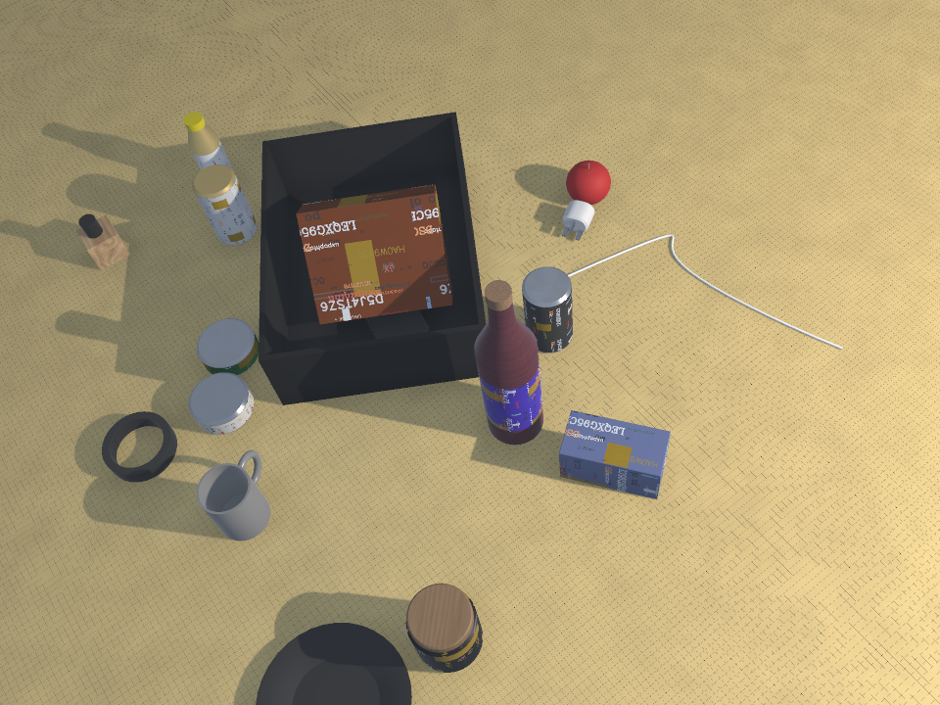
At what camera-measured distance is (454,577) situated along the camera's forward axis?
119.8cm

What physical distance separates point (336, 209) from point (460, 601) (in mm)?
559

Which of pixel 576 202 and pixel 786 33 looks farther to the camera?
pixel 786 33

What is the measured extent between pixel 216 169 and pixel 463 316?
43.6cm

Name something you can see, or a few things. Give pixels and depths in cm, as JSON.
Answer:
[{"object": "cube", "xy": [105, 245], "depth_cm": 149.3}, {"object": "can", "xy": [224, 205], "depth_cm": 144.0}]

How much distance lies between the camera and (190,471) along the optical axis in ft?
4.318

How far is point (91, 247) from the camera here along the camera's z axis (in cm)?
148.4

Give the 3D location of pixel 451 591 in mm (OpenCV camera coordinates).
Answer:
(-21, 272, 1090)

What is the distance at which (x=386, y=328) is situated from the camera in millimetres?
1395

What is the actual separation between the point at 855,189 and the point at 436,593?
0.889 meters

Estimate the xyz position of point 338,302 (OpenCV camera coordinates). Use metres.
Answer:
(-0.187, -0.072, 1.364)

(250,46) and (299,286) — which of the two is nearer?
(299,286)

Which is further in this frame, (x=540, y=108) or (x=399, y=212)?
(x=540, y=108)

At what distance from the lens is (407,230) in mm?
1329

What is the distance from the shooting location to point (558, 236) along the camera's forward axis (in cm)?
146.5

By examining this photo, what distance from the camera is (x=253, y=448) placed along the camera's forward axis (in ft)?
4.345

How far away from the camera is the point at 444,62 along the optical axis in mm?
1699

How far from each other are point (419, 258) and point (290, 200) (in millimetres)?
329
